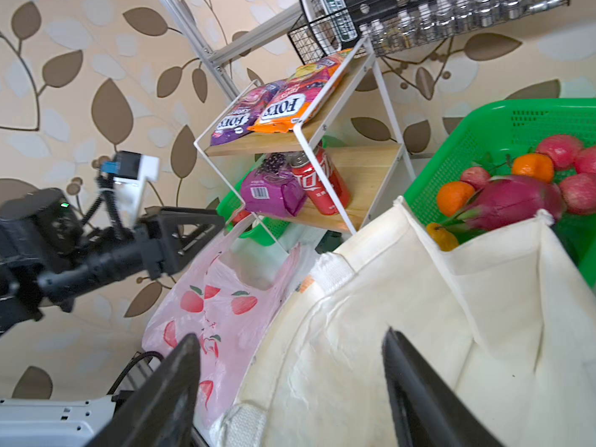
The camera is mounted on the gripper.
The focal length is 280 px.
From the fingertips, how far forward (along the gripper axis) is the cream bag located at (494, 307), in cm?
12.7

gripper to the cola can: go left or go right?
right

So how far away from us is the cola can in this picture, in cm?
44.2

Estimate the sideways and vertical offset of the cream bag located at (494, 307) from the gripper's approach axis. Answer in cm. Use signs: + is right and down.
[19.2, 12.7]

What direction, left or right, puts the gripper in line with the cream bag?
right

